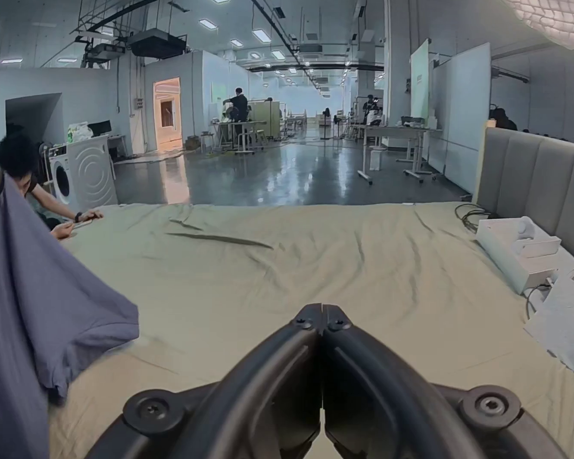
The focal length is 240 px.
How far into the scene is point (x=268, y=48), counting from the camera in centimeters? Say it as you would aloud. Six hundred eleven centimetres
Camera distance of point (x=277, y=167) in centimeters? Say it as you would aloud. Four hundred nine centimetres
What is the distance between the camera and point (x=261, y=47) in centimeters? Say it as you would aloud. Six hundred twelve centimetres
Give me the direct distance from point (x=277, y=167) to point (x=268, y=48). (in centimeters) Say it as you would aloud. Four hundred eighty-five centimetres
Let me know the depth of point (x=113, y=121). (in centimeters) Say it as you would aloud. Five hundred eighty-one centimetres
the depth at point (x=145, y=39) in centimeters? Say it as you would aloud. Four hundred thirty-four centimetres
